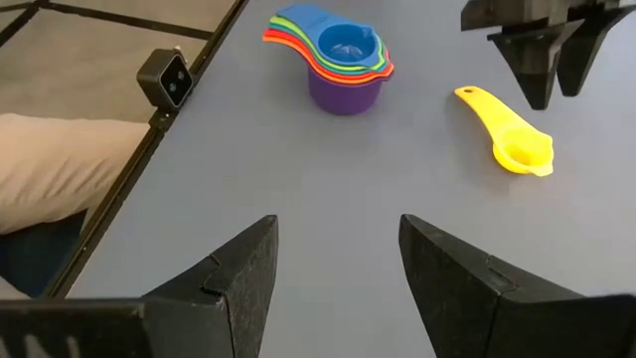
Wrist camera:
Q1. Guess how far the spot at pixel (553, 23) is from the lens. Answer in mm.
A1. That's 219 mm.

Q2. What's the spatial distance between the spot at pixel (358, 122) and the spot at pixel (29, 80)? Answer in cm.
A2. Best guess: 177.0 cm.

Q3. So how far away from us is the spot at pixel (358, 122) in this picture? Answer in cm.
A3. Its depth is about 34.3 cm.

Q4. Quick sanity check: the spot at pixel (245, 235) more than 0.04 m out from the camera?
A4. Yep.

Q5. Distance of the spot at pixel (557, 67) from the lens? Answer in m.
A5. 0.290 m or so.

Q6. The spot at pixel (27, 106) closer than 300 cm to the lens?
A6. Yep.

